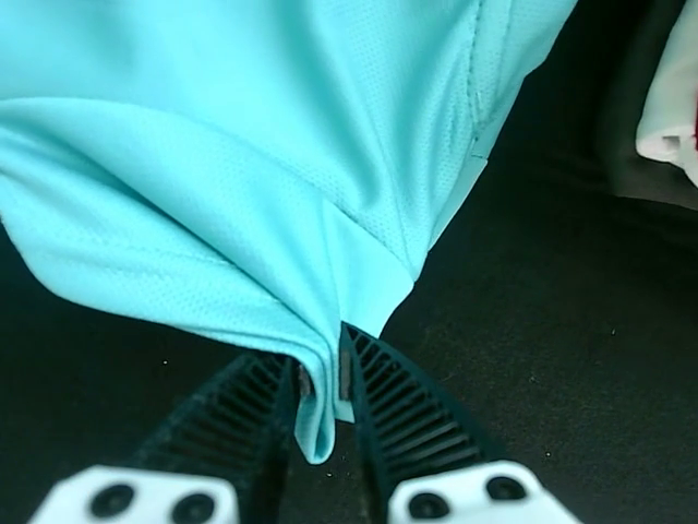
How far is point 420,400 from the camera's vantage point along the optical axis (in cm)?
9.9

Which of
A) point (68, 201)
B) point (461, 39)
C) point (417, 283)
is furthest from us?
point (417, 283)

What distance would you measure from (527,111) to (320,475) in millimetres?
174

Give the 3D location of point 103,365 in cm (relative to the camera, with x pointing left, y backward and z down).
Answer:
(9.8, -20.4, 4.5)

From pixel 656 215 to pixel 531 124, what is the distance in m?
0.062

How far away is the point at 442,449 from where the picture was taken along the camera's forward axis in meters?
0.087

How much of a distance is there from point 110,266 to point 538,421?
7.31 inches

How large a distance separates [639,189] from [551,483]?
0.141 metres

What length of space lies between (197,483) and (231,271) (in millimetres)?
61

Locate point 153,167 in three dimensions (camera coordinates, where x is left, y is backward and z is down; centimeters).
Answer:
(4.7, -12.3, -2.1)

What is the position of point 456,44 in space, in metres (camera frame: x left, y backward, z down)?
(-0.034, -0.150, -0.063)

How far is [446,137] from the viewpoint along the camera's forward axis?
15.5cm

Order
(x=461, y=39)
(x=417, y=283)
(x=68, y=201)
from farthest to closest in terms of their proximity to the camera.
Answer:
(x=417, y=283) → (x=461, y=39) → (x=68, y=201)

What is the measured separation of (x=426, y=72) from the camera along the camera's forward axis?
5.89 inches

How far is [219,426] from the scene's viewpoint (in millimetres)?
92

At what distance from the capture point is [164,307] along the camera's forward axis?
12.2cm

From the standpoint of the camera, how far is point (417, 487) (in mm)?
76

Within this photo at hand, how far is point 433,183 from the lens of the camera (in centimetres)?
15.5

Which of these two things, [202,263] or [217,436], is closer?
[217,436]

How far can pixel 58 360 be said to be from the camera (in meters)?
0.202

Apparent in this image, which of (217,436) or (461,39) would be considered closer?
(217,436)

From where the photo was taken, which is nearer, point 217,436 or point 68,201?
point 217,436

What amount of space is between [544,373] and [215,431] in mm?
162
